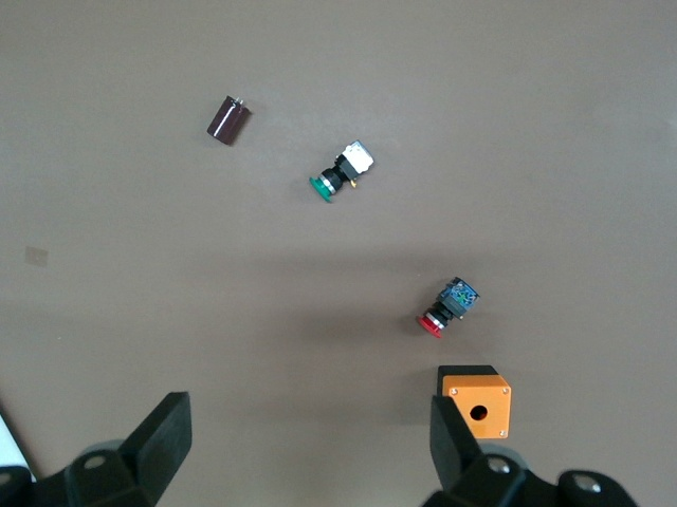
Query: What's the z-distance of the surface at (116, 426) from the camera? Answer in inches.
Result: approx. 23.1 inches
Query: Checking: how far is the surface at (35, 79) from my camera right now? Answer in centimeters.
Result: approx. 50.7 centimeters
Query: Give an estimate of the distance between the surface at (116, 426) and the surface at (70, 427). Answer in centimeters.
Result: approx. 6.8 centimeters
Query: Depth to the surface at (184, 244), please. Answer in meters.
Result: approx. 0.540 meters
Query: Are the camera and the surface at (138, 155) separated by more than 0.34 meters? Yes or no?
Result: yes
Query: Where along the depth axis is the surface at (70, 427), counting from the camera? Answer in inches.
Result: approx. 23.1 inches
